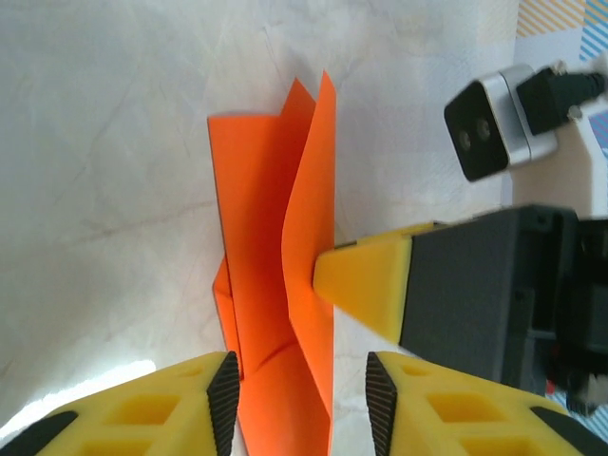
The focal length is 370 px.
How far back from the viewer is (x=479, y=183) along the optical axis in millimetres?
434

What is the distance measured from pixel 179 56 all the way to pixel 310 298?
93 millimetres

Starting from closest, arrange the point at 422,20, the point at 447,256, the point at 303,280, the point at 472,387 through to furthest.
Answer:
the point at 472,387
the point at 447,256
the point at 303,280
the point at 422,20

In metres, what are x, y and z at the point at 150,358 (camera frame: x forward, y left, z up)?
(0.114, 0.045, -0.040)

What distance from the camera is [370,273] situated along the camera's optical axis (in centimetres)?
12.4

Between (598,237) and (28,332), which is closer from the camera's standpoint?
(28,332)

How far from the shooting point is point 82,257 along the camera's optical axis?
0.095 metres

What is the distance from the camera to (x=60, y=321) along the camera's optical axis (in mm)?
92

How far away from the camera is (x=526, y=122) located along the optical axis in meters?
0.151

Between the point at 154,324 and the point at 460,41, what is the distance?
1.128ft

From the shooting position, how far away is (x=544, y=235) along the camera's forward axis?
125mm

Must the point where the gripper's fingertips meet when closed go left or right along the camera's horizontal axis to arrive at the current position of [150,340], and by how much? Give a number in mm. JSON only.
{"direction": "left", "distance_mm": 46}

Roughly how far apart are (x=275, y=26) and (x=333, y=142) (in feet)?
0.166

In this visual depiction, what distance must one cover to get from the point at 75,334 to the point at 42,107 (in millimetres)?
56

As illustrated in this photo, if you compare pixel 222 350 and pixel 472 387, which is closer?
pixel 472 387

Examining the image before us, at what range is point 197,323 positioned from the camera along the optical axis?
126 mm

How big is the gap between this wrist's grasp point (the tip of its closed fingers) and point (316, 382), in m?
0.050

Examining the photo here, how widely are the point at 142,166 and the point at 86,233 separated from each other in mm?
24

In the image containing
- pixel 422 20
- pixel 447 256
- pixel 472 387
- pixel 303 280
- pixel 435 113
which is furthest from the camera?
pixel 435 113

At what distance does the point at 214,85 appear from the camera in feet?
0.402

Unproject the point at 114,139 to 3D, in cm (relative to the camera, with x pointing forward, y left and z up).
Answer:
(9.8, 4.9, 2.4)

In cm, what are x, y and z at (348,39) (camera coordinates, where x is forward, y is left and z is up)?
(18.3, -2.4, 9.4)

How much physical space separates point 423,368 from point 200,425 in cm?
4.5

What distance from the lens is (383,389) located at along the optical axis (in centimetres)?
7.8

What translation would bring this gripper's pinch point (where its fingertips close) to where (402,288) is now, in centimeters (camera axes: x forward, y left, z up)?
(2.6, -3.2, 1.6)

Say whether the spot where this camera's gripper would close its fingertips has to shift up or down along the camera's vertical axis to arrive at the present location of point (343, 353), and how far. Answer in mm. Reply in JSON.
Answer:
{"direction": "down", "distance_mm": 36}

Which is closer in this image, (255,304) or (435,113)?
(255,304)
